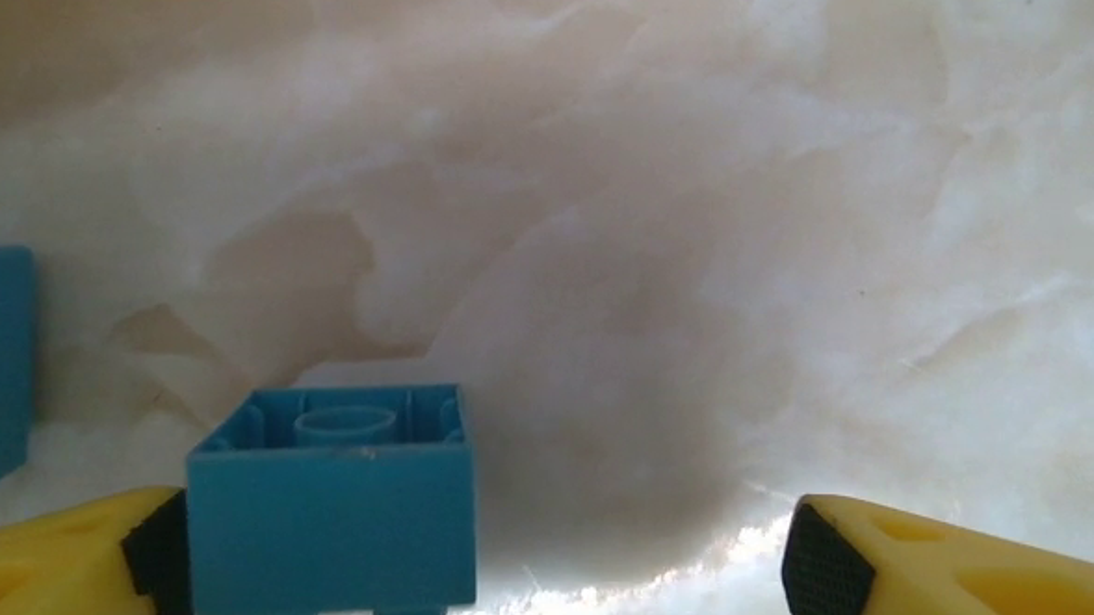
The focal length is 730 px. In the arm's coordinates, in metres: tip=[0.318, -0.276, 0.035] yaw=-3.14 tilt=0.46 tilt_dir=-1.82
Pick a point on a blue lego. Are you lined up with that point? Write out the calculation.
Blue lego: at (333, 495)
Going straight down, the gripper lands at: (476, 478)
Gap right in the image ≈ -0.020 m
Gap up in the image ≈ 0.009 m (as if seen from straight overhead; perspective puts the point's pixel below the landing spot)
Image right, in the arm's axes = (cos(yaw), sin(yaw)) = (cos(-3.14), sin(-3.14)) = (-1.000, -0.002)
Image up, in the arm's axes = (-sin(yaw), cos(yaw)) = (0.002, -1.000)
Move = gap right × image right + gap up × image up = -0.020 × (-1.000, -0.002) + 0.009 × (0.002, -1.000) = (0.020, -0.009) m
Goal = tip + move = (0.318, -0.276) + (0.020, -0.009) = (0.338, -0.285) m
Length of the move = √(0.020² + (-0.009)²) = 0.022 m
Lined up (within 0.02 m)? 0.022 ≥ 0.02, so no
